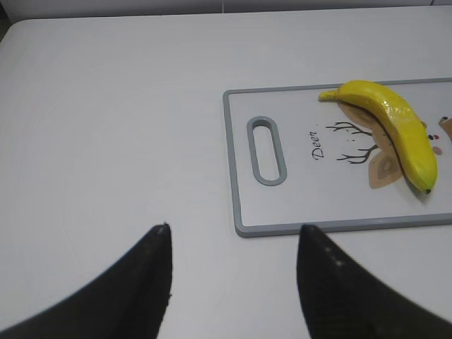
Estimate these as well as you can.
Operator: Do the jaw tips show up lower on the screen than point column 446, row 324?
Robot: Nope.
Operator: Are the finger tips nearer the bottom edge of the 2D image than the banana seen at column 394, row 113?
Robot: Yep.
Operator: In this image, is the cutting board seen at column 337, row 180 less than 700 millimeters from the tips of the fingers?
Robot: Yep
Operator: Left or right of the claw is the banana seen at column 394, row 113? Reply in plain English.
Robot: Right, as far as I can tell.
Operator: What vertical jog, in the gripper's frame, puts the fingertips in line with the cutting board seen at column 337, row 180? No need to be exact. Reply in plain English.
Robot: Go 93 millimeters down.
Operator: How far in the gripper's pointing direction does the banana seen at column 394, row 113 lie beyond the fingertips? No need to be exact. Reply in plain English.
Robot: The banana seen at column 394, row 113: 325 millimeters.
